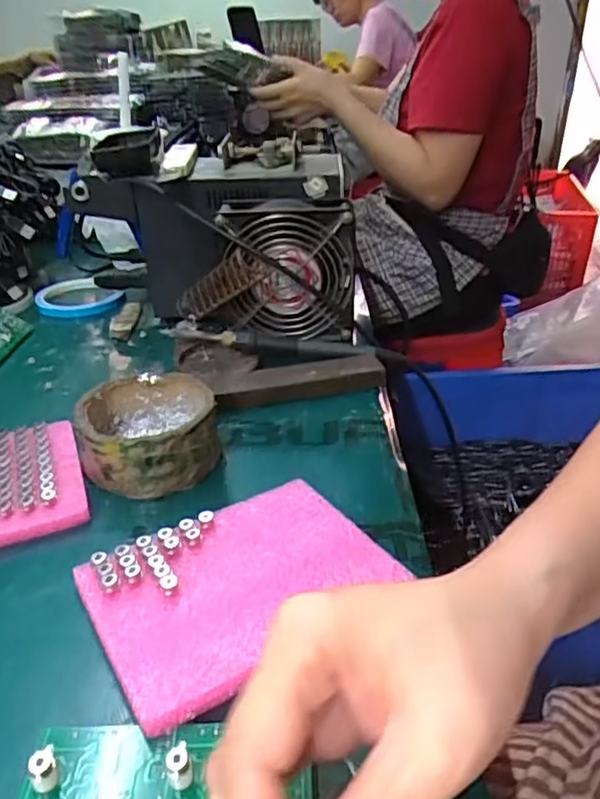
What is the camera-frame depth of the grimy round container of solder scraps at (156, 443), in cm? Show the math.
Opposite edges: (74, 435), (219, 435)
Real span parallel to the image plane ~ 9.5 cm
Span in the image = 219 - 74 = 145 px
Focal length ~ 640 px
Distance from the camera = focal length * real span / span in the image = 640 * 9.5 / 145 = 41.9 cm
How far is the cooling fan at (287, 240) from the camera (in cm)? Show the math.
Opposite edges: (215, 219), (353, 219)
Real span parallel to the image plane ~ 12.1 cm
Span in the image = 353 - 215 = 138 px
Distance from the camera = focal length * real span / span in the image = 640 * 12.1 / 138 = 56.1 cm
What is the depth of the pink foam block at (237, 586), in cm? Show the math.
Opposite edges: (130, 711), (403, 566)
Real span parallel to the image plane ~ 15.9 cm
Span in the image = sqrt((403 - 130)**2 + (711 - 566)**2) = 309 px
Distance from the camera = focal length * real span / span in the image = 640 * 15.9 / 309 = 32.9 cm
